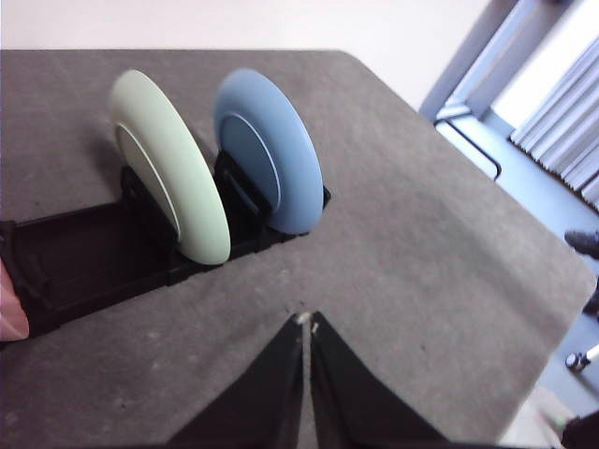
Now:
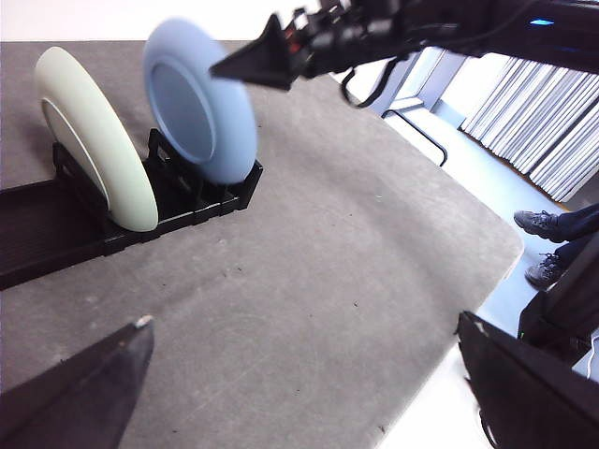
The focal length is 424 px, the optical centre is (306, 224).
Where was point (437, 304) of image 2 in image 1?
[509, 350]
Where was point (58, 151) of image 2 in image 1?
[127, 174]
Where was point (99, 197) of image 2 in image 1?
[169, 228]
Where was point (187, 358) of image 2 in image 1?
hidden
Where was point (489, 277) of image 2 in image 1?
[562, 318]
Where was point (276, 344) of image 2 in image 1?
hidden
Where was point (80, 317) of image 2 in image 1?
[142, 355]
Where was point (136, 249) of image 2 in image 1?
[199, 278]
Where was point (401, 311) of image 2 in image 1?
[472, 356]
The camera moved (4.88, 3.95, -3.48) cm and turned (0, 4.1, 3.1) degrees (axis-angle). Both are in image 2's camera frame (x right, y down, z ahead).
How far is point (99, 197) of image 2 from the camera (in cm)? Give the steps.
Same point in image 1: (169, 228)
Lens distortion: small
With the camera's turn undone = (169, 228) rotated by (0, -4.1, -3.1) degrees = (135, 237)
Shift in y = 237 - 197 = 40 px
Pixels from centre = 237 - 224 = 13 px
Depth = (focal length * move down - pixels from centre * move ahead) / shift = (424 * 3.95 - 13 * (-3.48)) / 40 = (1674.8 - (-45.24)) / 40 = 1720.04 / 40 = 43.0 cm
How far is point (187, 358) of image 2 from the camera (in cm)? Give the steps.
Same point in image 1: hidden, so can't triangulate
Depth ≈ 43.1 cm
